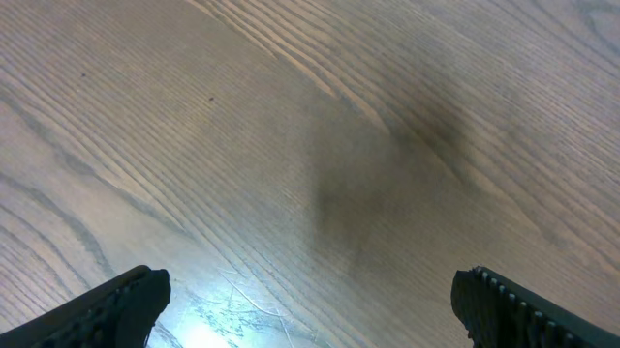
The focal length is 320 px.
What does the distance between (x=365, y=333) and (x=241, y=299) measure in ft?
0.346

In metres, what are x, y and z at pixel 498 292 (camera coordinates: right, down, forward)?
(0.047, 0.030, 0.079)

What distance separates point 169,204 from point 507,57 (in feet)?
1.188

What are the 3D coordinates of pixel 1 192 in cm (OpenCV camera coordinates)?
(-27.8, 1.6, 27.9)

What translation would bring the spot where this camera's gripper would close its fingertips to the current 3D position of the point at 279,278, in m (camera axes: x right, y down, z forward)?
(-0.027, 0.054, 0.169)

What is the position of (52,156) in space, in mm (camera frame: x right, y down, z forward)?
(-240, -17, 288)

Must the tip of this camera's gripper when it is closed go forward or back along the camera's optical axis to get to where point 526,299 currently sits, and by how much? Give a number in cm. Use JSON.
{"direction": "back", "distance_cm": 2.3}

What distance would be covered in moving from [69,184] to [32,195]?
0.032m

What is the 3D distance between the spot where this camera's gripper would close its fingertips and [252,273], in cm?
18.4

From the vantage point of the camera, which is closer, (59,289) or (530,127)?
(59,289)

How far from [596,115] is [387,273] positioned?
262 mm

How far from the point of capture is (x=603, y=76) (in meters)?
0.318

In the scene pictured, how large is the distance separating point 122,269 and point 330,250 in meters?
0.177

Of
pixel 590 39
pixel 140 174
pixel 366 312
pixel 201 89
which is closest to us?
pixel 366 312

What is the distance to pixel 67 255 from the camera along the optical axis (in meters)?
0.266

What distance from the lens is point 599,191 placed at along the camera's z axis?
0.945 feet

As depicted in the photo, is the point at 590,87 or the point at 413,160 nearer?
the point at 413,160

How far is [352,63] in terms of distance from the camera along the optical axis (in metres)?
0.316

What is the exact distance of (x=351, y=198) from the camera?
0.282 metres

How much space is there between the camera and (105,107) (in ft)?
0.985

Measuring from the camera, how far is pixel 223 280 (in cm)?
26.3

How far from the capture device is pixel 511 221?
0.280 meters

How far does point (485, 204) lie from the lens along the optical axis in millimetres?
283

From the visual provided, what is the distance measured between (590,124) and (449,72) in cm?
14.5

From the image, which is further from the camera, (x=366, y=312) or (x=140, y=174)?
(x=140, y=174)

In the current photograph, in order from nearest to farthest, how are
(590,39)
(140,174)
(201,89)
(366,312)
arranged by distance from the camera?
(366,312) < (140,174) < (201,89) < (590,39)

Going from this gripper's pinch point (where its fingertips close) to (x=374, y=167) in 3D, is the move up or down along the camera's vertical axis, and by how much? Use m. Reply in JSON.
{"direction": "up", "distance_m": 0.040}
